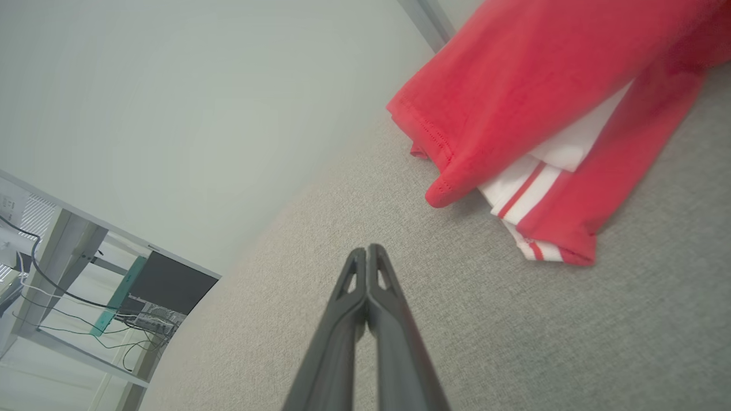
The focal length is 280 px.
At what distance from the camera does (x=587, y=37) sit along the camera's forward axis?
0.14 metres

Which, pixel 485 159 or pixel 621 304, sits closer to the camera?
pixel 621 304

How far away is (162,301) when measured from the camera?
4.087 feet

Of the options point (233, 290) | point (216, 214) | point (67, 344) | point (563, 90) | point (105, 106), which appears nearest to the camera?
point (563, 90)

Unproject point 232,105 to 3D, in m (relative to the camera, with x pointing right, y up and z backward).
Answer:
(-0.313, 0.234, -0.683)

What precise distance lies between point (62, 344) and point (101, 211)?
0.93 meters

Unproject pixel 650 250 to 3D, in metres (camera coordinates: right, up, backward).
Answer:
(0.124, -0.019, -0.119)

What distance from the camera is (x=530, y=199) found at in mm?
154

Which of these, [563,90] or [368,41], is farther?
[368,41]

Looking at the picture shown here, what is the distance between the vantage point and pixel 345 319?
7.3cm

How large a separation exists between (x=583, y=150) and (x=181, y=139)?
799mm

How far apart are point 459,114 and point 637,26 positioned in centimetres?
9.6

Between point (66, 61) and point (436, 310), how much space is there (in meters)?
0.79

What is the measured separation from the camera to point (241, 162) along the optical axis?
768 mm

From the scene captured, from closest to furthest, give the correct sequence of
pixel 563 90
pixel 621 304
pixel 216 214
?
pixel 621 304, pixel 563 90, pixel 216 214

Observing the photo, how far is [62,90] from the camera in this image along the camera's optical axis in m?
0.56

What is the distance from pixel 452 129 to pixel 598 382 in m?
0.17

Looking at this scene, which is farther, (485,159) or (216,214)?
(216,214)

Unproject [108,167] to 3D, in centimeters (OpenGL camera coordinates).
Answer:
(-63.0, 9.4, -68.7)

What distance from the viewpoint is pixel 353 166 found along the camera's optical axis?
1.161ft

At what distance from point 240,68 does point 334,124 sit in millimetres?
241

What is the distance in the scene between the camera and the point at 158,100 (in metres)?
0.64

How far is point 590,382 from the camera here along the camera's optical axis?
0.11 metres
